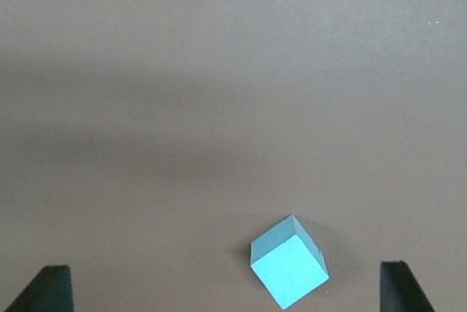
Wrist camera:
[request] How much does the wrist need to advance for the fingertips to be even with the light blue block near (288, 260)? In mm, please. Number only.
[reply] 347
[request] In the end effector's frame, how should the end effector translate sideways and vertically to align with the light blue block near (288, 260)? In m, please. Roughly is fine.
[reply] 0.04 right, 0.16 down
